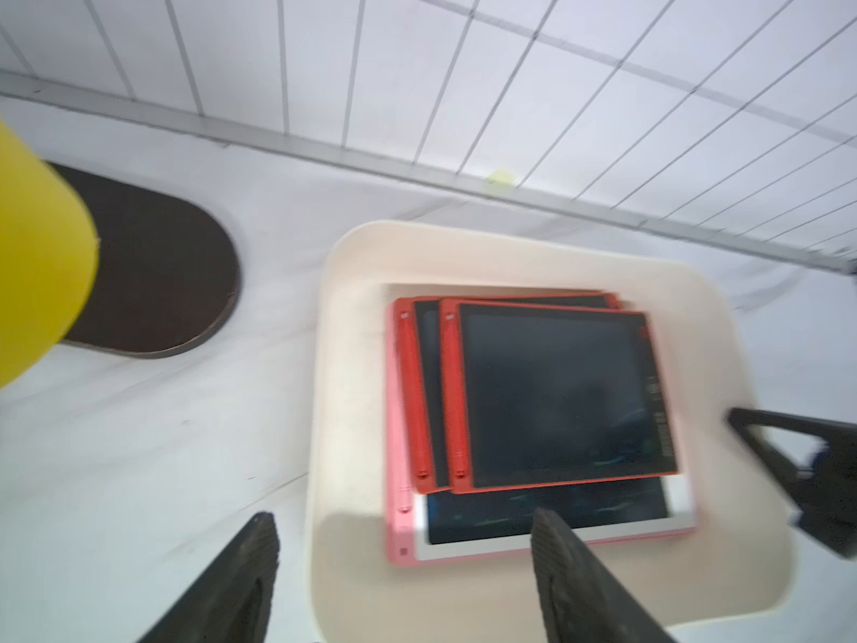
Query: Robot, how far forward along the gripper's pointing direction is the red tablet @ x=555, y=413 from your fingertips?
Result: 18 cm in the pointing direction.
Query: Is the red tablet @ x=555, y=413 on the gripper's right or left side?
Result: The answer is right.
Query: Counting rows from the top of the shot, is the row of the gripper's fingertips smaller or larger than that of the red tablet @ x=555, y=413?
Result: The row number is larger for the gripper's fingertips.
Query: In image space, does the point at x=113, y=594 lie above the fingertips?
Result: No.
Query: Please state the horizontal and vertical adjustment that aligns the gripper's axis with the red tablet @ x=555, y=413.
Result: You'd move 14 cm to the right and 12 cm down.
